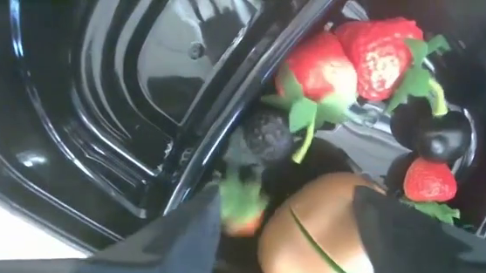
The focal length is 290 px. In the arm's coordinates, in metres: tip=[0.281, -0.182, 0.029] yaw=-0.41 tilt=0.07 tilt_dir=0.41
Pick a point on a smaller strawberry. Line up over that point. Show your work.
Smaller strawberry: pixel (429, 182)
Going straight down, the gripper lands at: (281, 180)
Gap right in the picture ≈ 0.069 m
Gap up in the picture ≈ -0.001 m
Picture right, in the arm's axes = (cos(yaw), sin(yaw)) = (cos(-0.41), sin(-0.41)) = (0.917, -0.399)
Picture up, in the arm's axes = (-sin(yaw), cos(yaw)) = (0.399, 0.917)
Move = gap right · picture right + gap up · picture up = 0.069 · (0.917, -0.399) + (-0.001) · (0.399, 0.917) = (0.063, -0.028) m
New position = tip + move = (0.281, -0.182) + (0.063, -0.028) = (0.344, -0.210) m
Distance to move = √(0.063² + (-0.028)²) = 0.069 m
Already lined up (within 0.02 m)? 0.069 ≥ 0.02, so no
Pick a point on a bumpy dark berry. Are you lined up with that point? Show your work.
Bumpy dark berry: pixel (265, 135)
Going straight down, the gripper lands at: (281, 180)
Gap right in the picture ≈ -0.009 m
Gap up in the picture ≈ 0.026 m
Picture right, in the arm's axes = (cos(yaw), sin(yaw)) = (cos(-0.41), sin(-0.41)) = (0.917, -0.399)
Picture up, in the arm's axes = (-sin(yaw), cos(yaw)) = (0.399, 0.917)
Move = gap right · picture right + gap up · picture up = -0.009 · (0.917, -0.399) + 0.026 · (0.399, 0.917) = (0.002, 0.027) m
New position = tip + move = (0.281, -0.182) + (0.002, 0.027) = (0.283, -0.155) m
Distance to move = √(0.002² + 0.027²) = 0.027 m
Lined up (within 0.02 m)? 0.027 ≥ 0.02, so no
